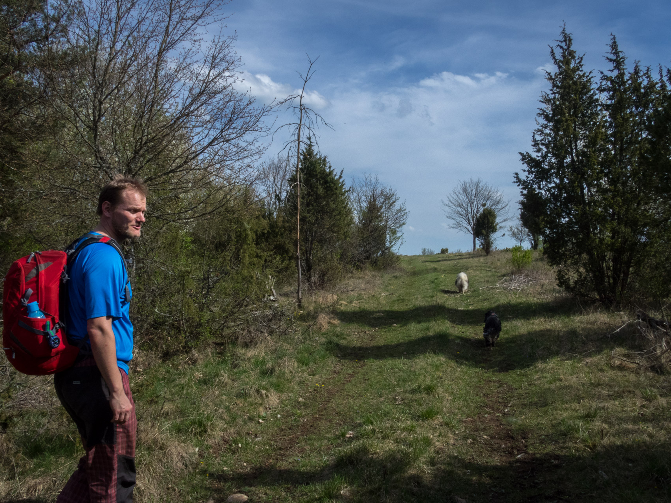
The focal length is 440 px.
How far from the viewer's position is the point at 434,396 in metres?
6.52

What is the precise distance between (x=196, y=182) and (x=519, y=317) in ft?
31.5

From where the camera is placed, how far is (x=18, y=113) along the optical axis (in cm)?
619

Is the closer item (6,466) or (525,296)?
(6,466)

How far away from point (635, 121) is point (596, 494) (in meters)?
11.7

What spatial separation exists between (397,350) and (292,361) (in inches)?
102

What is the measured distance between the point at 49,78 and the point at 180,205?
251 centimetres

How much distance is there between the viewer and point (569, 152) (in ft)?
43.2

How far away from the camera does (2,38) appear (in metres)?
6.00

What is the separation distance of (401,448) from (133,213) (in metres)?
3.69

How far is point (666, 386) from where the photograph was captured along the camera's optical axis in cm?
588

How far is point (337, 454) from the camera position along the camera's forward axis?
476 cm

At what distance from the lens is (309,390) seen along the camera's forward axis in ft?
24.2

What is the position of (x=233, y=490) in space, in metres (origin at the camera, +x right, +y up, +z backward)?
(-0.98, -2.30, -4.20)

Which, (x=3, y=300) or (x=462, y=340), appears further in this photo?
(x=462, y=340)

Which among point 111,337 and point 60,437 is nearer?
point 111,337

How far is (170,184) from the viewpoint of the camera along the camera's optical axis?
280 inches

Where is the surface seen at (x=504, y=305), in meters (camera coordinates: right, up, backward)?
(5.49, -1.75, -14.26)

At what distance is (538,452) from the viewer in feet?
15.6

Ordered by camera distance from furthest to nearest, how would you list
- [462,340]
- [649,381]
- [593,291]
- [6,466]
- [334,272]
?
[334,272] > [593,291] > [462,340] > [649,381] > [6,466]

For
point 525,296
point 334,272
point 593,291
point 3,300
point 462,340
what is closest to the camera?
point 3,300

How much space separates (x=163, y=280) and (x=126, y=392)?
231 inches

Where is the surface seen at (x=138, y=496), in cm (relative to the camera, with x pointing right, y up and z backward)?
(-174, -216, -386)
